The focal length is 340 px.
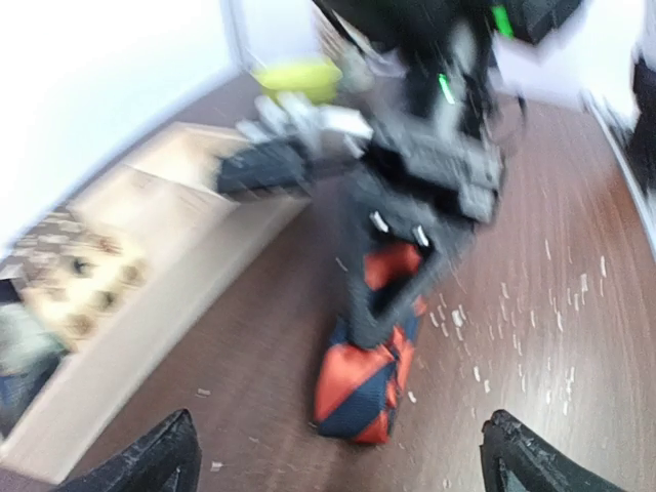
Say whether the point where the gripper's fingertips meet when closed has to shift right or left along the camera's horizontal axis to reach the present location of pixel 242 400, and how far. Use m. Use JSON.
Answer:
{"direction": "left", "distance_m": 0.057}

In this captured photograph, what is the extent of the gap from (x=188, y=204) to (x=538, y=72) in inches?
25.02

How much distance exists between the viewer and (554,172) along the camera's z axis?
1.053 ft

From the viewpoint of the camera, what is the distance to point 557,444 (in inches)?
5.85

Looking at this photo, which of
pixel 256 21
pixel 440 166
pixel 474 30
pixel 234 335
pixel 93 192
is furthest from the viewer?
pixel 256 21

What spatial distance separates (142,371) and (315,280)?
0.452ft

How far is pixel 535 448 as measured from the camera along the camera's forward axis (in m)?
0.066

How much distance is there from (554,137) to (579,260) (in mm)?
228

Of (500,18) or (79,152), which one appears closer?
(500,18)

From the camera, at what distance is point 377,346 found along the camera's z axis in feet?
0.565

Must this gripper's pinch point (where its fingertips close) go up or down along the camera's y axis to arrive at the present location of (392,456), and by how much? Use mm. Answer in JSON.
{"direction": "down", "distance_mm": 53}

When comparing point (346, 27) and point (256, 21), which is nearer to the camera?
point (346, 27)

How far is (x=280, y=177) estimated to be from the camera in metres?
0.171

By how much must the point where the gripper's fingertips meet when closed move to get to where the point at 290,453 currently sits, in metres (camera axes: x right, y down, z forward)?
(-0.026, 0.054, 0.072)

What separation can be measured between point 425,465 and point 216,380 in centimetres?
13.3

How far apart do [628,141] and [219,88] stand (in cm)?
70.9

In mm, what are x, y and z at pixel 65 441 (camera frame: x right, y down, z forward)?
(-166, 113, 145)

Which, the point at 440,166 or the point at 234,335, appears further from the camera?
the point at 234,335

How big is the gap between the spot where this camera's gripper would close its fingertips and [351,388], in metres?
0.071

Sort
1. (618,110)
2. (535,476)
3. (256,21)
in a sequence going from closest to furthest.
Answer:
(535,476) → (618,110) → (256,21)

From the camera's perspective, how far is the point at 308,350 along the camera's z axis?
0.209 m

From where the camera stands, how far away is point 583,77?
18.59 inches

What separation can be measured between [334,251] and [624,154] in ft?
1.404

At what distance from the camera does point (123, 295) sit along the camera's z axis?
0.579 feet

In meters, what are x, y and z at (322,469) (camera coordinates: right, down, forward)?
(-0.008, 0.112, 0.158)

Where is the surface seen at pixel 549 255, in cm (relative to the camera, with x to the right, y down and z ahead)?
(17.2, -0.1, 24.3)

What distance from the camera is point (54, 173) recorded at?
37.9 centimetres
